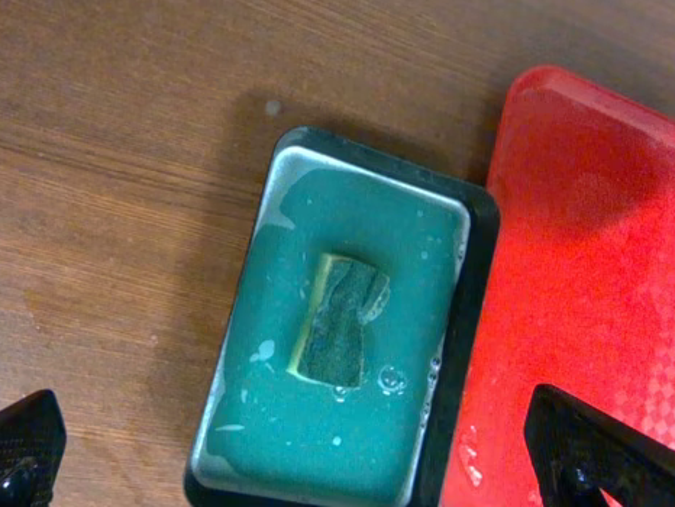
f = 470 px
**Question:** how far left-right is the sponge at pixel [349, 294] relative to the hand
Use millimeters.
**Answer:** Right: 39 millimeters.

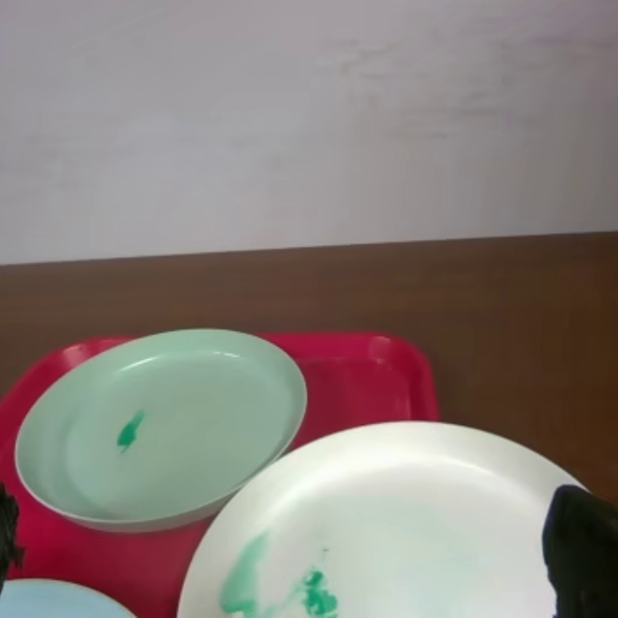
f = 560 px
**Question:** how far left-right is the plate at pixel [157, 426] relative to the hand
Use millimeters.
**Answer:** Left: 83 millimeters.

